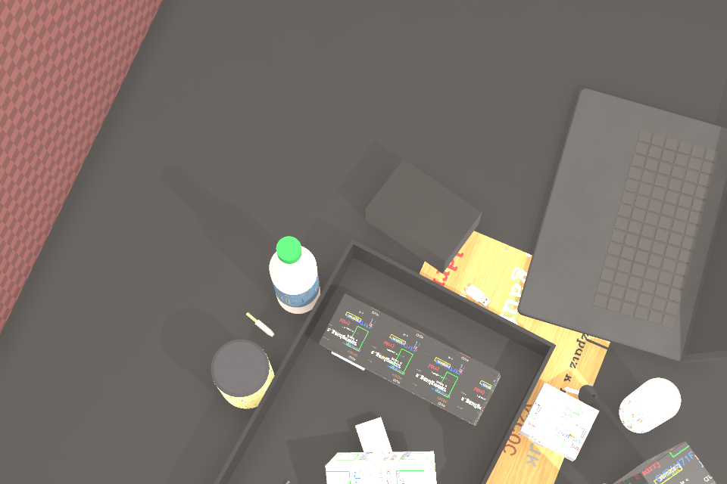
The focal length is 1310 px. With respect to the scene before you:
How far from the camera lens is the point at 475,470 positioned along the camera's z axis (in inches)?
67.47

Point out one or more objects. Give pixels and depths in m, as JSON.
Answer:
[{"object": "key", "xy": [585, 393], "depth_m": 1.740}, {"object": "box", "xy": [410, 359], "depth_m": 1.650}]

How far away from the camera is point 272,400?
1.72 m

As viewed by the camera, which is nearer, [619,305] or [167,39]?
[619,305]

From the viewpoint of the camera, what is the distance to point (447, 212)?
5.723 feet

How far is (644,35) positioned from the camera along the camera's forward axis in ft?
6.17

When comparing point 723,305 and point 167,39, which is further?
point 167,39

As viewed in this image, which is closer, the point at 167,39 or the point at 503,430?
the point at 503,430

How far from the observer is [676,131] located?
71.99 inches

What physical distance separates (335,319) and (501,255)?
269 mm

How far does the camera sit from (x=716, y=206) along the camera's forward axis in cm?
179.9

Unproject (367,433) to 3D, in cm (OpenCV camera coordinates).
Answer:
(0.5, 25.0, 170.6)

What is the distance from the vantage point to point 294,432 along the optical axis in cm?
172.8

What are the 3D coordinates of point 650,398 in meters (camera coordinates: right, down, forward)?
(0.353, 0.192, 1.609)

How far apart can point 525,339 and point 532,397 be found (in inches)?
3.32

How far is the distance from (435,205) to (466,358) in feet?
0.74

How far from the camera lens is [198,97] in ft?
6.10

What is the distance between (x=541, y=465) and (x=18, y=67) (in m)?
0.83
